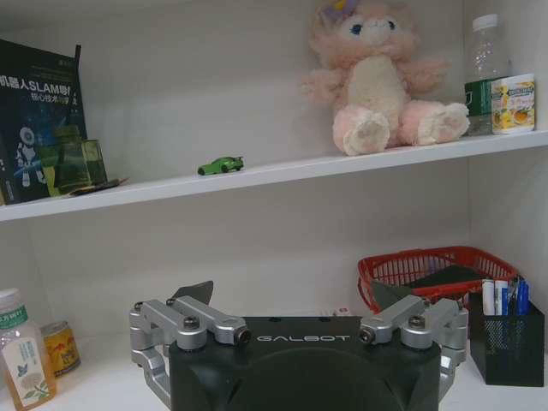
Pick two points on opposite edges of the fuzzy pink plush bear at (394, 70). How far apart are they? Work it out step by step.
Real size ≈ 23.6 cm
Edge pixels: (303, 84), (446, 63)
Apparent size = √((446 − 303)² + (84 − 63)²) = 145 px
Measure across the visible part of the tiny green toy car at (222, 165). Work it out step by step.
Real size ≈ 7.7 cm
Edge pixels: (198, 170), (243, 161)
Apparent size = √((243 − 198)² + (170 − 161)²) = 46 px
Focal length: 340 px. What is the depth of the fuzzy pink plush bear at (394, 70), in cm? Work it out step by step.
Distance from the camera = focal length × real size ÷ apparent size = 340 × 23.6 ÷ 145 = 55.3 cm
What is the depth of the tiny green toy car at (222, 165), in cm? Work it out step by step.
Distance from the camera = focal length × real size ÷ apparent size = 340 × 7.7 ÷ 46 = 56.9 cm
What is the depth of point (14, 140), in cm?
54.1
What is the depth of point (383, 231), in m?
0.720
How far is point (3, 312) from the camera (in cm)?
55.1
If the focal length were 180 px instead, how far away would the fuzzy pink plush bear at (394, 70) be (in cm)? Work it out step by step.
Distance from the camera = focal length × real size ÷ apparent size = 180 × 23.6 ÷ 145 = 29.3 cm
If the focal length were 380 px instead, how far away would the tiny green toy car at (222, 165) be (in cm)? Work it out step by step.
Distance from the camera = focal length × real size ÷ apparent size = 380 × 7.7 ÷ 46 = 63.6 cm
